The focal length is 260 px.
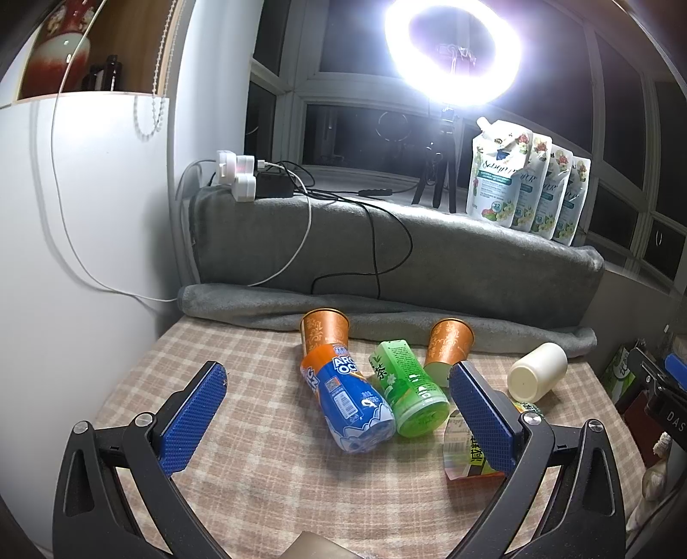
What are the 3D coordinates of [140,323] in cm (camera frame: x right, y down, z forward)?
(-34.2, 6.4, 35.7)

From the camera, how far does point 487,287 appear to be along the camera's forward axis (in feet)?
1.305

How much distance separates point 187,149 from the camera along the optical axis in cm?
39.4

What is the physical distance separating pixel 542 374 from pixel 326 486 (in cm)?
30.5

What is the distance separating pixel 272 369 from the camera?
0.339 meters

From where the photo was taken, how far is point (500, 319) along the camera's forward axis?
15.76 inches

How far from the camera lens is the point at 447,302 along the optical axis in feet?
1.371

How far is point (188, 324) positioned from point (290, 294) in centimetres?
18.9

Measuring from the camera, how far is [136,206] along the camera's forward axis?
1.025 ft

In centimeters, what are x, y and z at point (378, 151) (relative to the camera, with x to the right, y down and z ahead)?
(16.8, -57.9, 102.1)

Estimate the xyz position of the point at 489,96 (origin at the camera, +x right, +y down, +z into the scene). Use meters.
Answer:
(0.276, -0.349, 0.333)

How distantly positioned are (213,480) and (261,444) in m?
0.069

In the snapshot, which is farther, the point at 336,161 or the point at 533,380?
the point at 336,161

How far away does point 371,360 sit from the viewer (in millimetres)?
332

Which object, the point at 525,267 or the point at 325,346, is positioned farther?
the point at 525,267

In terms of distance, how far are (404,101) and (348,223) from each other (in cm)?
84.4

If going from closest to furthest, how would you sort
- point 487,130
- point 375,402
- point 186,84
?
point 375,402 < point 186,84 < point 487,130

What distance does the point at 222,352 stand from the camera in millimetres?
353

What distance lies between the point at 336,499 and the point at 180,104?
0.613 meters

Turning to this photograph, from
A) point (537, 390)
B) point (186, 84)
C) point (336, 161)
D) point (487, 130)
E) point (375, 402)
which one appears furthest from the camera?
point (336, 161)

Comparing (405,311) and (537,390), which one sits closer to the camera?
(537,390)

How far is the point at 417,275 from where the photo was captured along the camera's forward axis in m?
0.402

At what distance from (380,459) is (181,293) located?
1.284ft
